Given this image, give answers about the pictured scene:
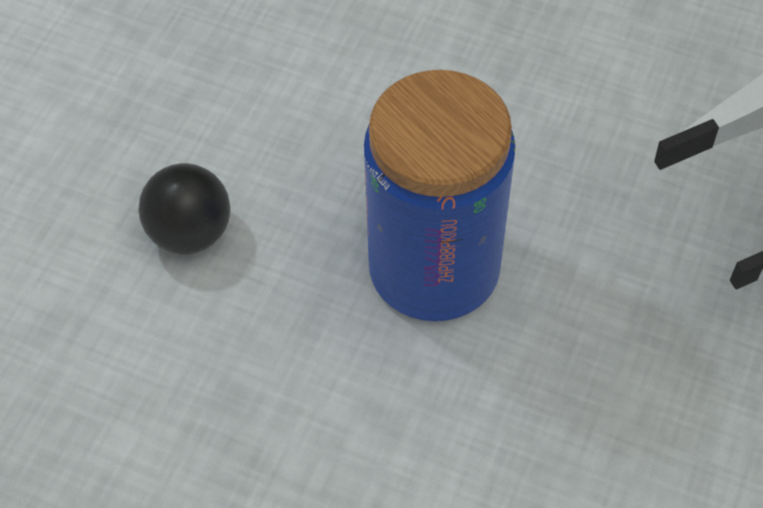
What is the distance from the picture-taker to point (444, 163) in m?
0.703

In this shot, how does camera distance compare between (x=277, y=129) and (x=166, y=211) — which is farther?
(x=277, y=129)

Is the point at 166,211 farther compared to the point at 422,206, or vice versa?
the point at 166,211

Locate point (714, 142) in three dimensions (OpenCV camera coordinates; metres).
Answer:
(0.171, -0.057, 0.691)

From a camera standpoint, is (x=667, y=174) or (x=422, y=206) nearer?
(x=422, y=206)

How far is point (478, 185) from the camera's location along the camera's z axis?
709mm

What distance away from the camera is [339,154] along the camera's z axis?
893mm

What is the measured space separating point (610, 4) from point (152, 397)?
426 millimetres

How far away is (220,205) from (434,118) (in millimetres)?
171

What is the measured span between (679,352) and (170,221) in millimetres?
317

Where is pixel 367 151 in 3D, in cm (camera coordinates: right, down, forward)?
(-0.8, -5.6, 72.9)

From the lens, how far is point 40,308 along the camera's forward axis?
0.836 meters

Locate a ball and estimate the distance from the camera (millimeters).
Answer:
(184, 209), 811 millimeters

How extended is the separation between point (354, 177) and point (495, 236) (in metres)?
0.148

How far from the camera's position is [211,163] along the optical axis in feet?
2.922

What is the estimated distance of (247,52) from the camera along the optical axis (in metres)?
0.938

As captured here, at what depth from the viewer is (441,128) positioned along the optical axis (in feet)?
2.342

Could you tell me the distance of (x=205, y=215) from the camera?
0.816m
